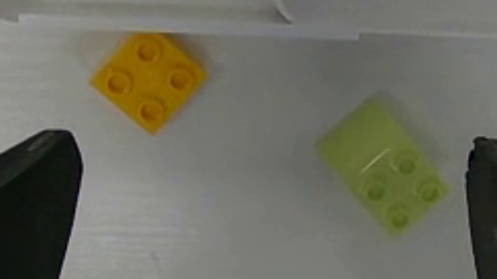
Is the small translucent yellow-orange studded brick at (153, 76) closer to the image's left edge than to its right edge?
Yes

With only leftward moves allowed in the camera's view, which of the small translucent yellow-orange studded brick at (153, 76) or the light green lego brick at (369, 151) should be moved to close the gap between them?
The light green lego brick

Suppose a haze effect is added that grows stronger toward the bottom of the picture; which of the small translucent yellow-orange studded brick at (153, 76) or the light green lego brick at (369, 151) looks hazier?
The light green lego brick

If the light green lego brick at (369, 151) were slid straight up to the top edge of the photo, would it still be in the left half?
No

